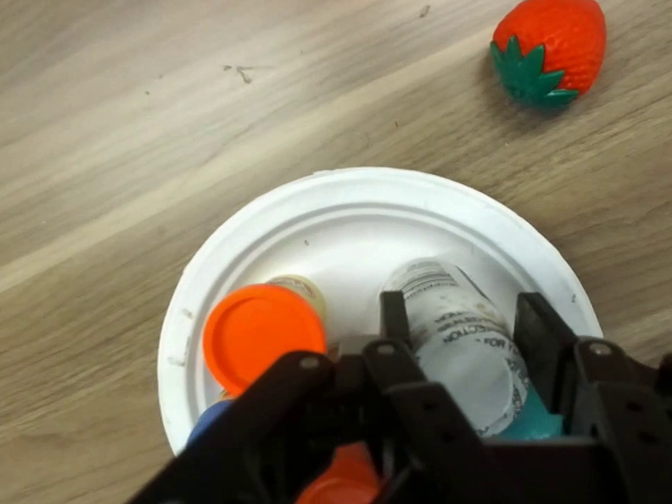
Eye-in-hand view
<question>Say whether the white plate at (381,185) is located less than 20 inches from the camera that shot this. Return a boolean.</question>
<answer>true</answer>
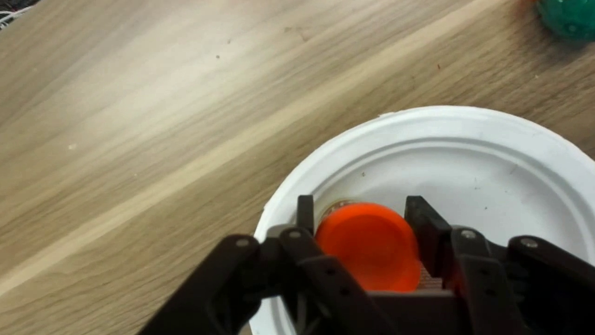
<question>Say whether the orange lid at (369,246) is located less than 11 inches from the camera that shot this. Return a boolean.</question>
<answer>true</answer>
